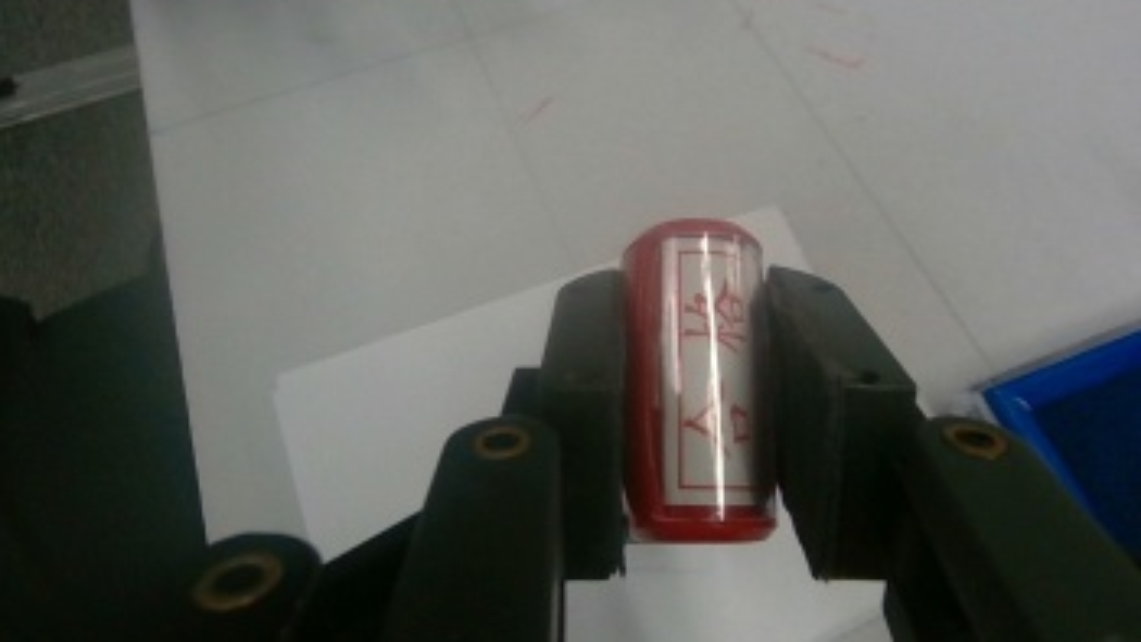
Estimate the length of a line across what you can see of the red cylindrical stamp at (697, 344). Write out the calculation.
True span ~ 4.2 cm
Opposite edges: (696, 219), (701, 539)
Span in the image = sqrt((701 - 696)**2 + (539 - 219)**2) = 320 px
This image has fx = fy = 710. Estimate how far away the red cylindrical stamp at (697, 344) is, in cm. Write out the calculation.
Distance from the camera = focal length * true span / span in the image = 710 * 4.2 / 320 = 9.3 cm
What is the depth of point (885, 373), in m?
0.077
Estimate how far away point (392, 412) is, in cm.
18.0
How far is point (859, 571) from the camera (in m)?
0.078
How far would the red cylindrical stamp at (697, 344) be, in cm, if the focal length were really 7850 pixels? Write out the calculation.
Distance from the camera = focal length * true span / span in the image = 7850 * 4.2 / 320 = 103.0 cm
